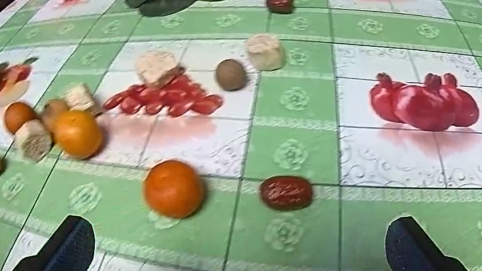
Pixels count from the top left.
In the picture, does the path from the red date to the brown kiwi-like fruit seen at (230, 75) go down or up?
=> Up.
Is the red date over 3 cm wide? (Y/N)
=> N.
